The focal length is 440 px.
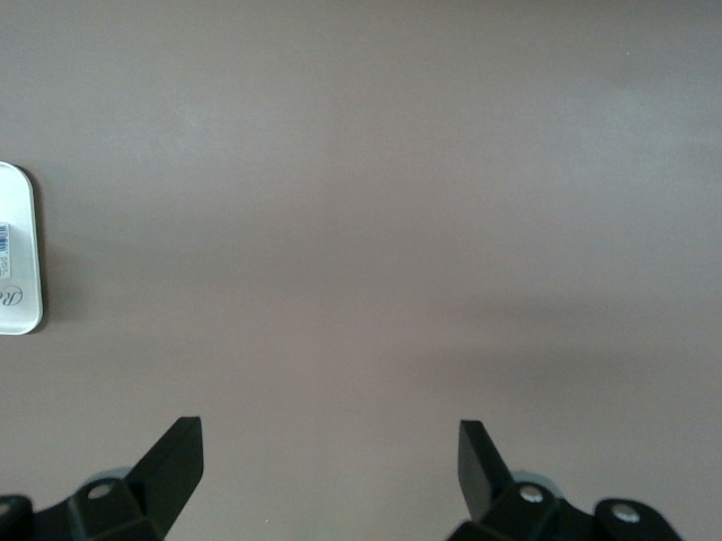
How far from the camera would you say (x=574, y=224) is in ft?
1.79

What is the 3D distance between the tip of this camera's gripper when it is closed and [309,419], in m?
0.45

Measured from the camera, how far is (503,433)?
592 millimetres

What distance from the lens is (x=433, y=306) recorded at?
0.56 meters

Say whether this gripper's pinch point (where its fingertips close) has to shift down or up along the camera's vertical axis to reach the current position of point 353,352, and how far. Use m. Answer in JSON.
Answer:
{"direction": "down", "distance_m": 0.045}

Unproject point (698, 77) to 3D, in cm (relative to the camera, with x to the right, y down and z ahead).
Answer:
(40.0, -23.3, 51.8)

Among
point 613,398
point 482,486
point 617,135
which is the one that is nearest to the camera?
point 482,486

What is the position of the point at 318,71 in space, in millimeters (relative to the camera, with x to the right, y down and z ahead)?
(-54, -239, 516)

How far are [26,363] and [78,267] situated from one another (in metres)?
0.15

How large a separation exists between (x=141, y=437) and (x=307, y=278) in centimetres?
32.3

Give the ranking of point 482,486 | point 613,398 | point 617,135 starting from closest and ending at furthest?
point 482,486 → point 617,135 → point 613,398

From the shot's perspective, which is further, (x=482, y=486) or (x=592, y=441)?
(x=592, y=441)

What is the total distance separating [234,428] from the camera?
59.3 cm

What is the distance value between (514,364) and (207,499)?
468mm

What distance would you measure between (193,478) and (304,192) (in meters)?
0.43

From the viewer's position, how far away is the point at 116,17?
0.51m

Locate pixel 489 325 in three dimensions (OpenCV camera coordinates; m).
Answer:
(0.163, 0.069, 0.568)

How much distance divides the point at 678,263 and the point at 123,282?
2.342 feet

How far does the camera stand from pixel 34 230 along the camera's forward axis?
54.2 centimetres

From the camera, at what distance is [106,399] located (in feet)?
1.92

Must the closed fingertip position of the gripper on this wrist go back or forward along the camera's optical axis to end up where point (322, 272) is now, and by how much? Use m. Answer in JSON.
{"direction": "forward", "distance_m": 0.393}

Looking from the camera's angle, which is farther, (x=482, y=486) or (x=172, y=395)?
(x=172, y=395)

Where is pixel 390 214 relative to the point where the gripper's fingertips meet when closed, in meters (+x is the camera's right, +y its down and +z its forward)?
(0.044, -0.131, 0.381)

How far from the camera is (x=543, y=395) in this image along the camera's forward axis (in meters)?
0.58

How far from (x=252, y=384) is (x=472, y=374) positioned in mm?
293

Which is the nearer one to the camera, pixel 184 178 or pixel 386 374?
pixel 184 178

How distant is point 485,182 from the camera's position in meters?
0.54
